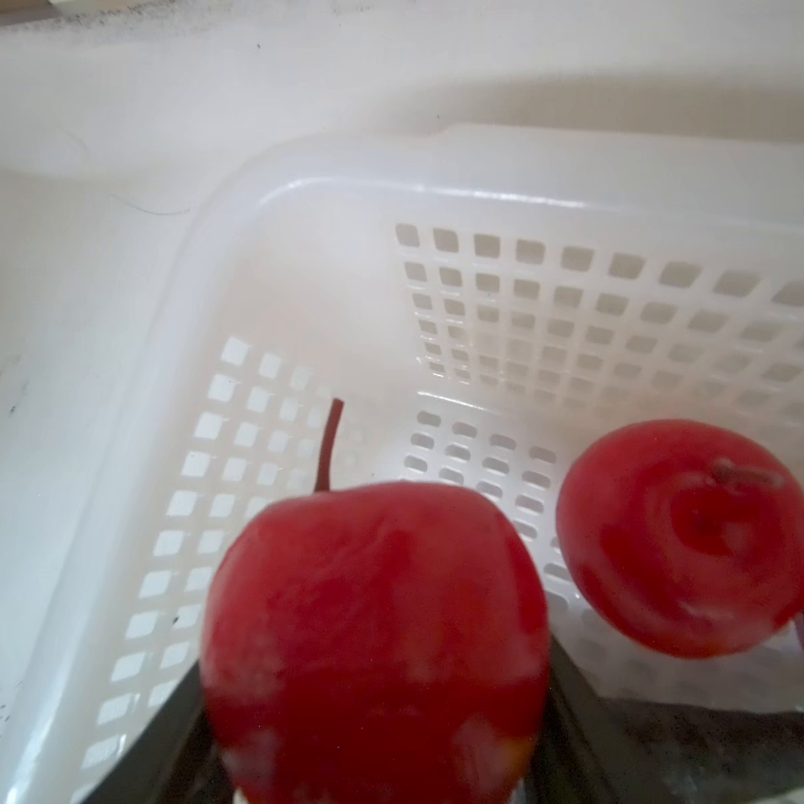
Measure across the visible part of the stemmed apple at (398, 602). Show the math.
Physical span ≈ 5.3 cm
Edge pixels: (206, 602), (545, 602)
Span in the image = 545 − 206 = 339 px
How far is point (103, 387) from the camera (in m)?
0.262
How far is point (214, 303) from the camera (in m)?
0.119
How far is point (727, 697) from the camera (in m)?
0.146
